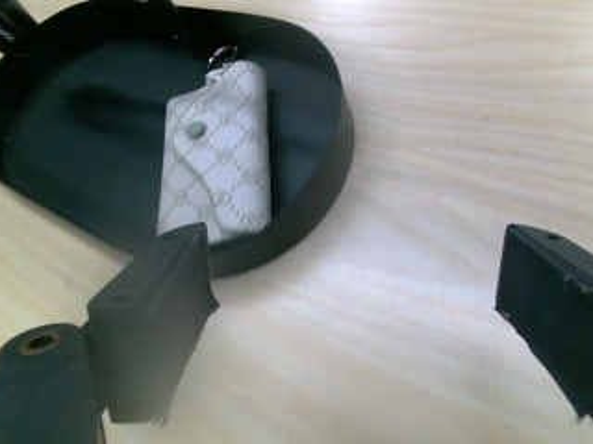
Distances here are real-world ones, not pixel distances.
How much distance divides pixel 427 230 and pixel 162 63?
22.5 cm

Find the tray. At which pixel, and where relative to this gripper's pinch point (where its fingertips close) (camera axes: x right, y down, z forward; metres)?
[334,158], offset (0.003, -0.036, 0.074)

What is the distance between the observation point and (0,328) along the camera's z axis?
242mm

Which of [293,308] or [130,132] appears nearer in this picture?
[293,308]

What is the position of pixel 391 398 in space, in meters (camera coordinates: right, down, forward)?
(0.038, 0.070, 0.156)

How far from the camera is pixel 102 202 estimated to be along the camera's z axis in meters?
0.255

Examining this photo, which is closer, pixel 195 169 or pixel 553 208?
pixel 553 208

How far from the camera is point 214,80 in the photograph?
0.745ft

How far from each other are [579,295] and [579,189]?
121mm

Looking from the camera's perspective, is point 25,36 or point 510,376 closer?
point 510,376

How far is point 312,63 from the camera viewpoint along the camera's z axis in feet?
0.781

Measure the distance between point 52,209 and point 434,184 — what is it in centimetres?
23.1

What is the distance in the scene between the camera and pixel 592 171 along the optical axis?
0.542ft

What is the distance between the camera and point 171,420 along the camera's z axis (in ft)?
0.602

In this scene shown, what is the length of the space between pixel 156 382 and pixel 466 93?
0.195 m

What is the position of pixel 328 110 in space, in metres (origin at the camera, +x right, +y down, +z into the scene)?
(0.018, -0.062, 0.222)

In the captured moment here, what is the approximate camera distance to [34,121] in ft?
1.046

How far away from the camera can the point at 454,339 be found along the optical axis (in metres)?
0.156
